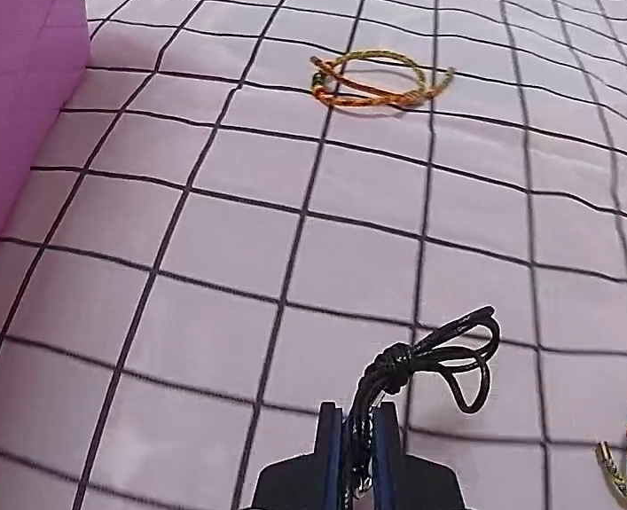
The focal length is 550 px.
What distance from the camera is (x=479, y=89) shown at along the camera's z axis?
269mm

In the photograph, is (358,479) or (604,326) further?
(604,326)

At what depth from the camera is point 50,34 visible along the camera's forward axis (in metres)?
0.205

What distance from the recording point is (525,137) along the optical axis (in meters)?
0.248

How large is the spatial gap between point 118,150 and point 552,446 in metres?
0.207

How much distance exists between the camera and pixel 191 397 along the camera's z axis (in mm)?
164

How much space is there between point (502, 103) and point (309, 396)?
18.5cm

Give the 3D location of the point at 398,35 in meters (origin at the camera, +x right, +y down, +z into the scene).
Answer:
(0.047, -0.128, 0.294)

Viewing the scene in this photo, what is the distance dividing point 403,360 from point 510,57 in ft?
0.776

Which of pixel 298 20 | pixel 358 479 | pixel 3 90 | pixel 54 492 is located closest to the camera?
pixel 358 479

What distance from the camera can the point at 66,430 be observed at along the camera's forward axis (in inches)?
6.02

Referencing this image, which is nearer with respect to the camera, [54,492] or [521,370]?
[54,492]

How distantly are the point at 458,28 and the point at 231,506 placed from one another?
290mm

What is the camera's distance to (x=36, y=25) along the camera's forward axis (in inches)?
7.45

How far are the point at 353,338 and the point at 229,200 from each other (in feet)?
0.242

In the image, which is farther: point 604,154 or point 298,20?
point 298,20

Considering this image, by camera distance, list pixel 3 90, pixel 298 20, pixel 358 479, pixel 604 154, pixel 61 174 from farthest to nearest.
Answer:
pixel 298 20, pixel 604 154, pixel 61 174, pixel 3 90, pixel 358 479

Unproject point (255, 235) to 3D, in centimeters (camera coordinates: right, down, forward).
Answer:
(-2.2, -0.7, 20.3)

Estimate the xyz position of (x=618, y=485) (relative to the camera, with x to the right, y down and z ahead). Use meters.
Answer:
(0.101, 0.077, 0.149)

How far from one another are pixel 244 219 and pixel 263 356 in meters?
0.057

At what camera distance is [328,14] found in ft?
0.994

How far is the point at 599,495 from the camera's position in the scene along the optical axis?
0.486 feet

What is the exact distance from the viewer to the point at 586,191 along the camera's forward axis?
23.0 centimetres
